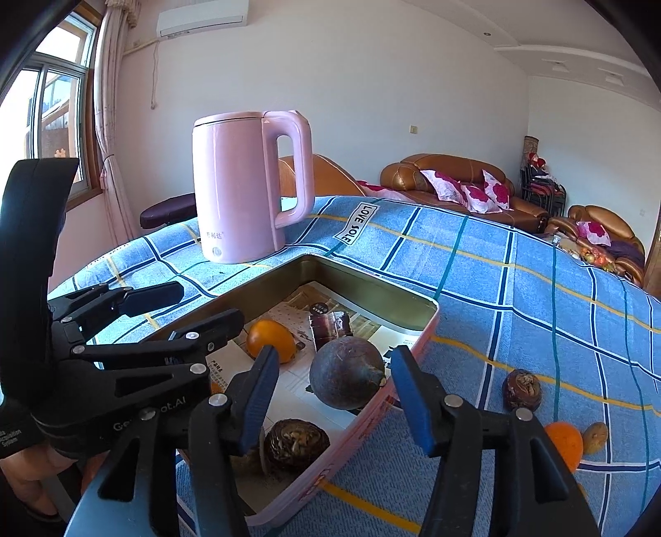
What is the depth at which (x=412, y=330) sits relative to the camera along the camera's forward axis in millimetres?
220

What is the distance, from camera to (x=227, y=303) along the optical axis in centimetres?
20.5

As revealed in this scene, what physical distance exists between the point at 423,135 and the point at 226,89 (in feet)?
6.731

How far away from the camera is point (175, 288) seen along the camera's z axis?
172mm

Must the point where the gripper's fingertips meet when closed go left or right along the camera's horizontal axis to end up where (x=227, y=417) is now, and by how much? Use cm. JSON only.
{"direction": "left", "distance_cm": 3.5}

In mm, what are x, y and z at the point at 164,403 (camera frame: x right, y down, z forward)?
(-63, 45, 72)

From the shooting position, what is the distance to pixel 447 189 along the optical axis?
1.955 metres

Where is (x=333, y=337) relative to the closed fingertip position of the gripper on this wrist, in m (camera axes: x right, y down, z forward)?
(-0.001, 0.003, 0.058)

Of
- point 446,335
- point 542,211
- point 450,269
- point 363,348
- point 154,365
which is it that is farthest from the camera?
point 542,211

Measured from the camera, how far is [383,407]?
14.1 cm

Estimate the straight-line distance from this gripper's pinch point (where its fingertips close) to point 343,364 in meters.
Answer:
0.016

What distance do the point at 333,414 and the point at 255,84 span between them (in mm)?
2369

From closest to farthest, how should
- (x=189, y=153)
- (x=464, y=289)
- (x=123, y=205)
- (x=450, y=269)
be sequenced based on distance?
(x=464, y=289)
(x=450, y=269)
(x=123, y=205)
(x=189, y=153)

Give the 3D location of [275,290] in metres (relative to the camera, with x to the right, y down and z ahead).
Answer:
(-0.058, 0.006, 0.250)

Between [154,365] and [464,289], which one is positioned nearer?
[154,365]

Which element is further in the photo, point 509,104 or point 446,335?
point 509,104

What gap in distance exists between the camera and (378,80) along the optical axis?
187.1 cm

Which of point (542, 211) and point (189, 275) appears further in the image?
point (542, 211)

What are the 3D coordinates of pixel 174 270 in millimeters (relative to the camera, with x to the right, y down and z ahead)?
(-236, -21, 325)

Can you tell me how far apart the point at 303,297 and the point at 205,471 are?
22.7cm

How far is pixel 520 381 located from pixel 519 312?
0.113 meters

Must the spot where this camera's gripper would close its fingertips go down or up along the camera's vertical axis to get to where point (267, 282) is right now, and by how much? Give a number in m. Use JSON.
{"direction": "up", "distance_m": 0.039}

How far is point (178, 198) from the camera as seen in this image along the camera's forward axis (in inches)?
66.47

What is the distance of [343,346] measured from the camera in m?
0.150

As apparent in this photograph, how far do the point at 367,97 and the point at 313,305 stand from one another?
250.4cm

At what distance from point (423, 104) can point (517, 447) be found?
119.44 inches

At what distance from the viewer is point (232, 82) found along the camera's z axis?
1497 mm
